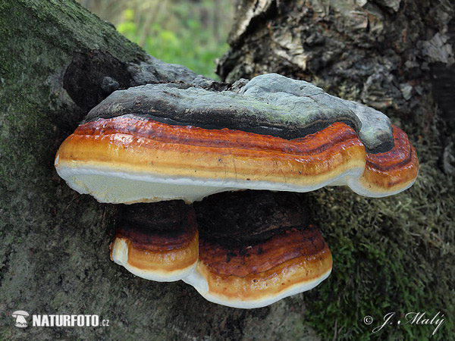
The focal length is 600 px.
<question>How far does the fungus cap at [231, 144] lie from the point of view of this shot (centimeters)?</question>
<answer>Roughly 32.1 cm.</answer>
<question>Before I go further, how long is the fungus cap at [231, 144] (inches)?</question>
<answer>I'd say 7.7 in.</answer>
